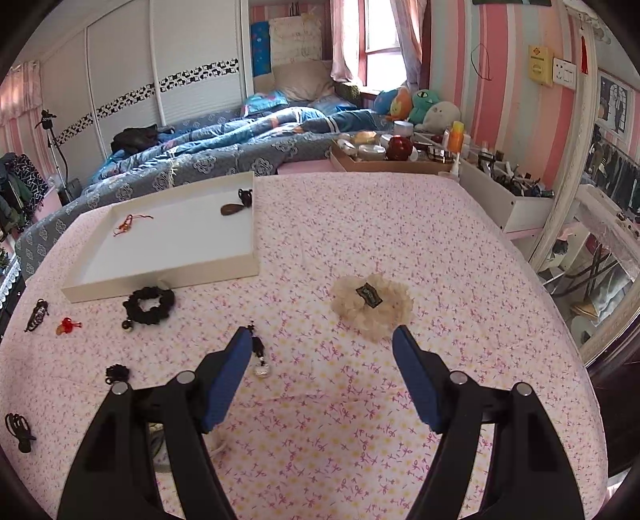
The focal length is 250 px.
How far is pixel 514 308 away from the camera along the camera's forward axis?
228mm

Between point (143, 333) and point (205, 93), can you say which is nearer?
point (143, 333)

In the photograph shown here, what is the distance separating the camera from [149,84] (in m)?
1.637

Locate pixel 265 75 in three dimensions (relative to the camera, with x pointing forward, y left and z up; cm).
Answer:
(204.6, 59.2, 201.5)

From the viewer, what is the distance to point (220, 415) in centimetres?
6.8

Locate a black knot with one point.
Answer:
(117, 373)

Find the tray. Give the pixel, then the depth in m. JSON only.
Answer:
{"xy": [159, 280], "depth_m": 0.246}

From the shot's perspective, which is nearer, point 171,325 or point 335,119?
point 171,325

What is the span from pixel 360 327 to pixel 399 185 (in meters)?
0.314

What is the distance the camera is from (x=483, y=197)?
52.7 centimetres

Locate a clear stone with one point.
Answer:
(262, 370)

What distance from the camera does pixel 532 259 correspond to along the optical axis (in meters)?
0.605

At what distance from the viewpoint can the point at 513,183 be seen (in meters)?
0.500

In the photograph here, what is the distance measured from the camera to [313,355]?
20.7cm

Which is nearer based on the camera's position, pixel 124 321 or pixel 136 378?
pixel 136 378

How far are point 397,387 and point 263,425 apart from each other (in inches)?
4.46

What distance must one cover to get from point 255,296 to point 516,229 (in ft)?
2.087

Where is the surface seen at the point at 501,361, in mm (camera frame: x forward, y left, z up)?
(183, -181, -99)

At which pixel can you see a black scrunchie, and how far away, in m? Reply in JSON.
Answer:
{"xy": [149, 306], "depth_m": 0.242}

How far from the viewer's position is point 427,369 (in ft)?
0.258

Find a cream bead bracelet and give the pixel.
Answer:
[371, 306]

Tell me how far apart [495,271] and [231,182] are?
0.460m
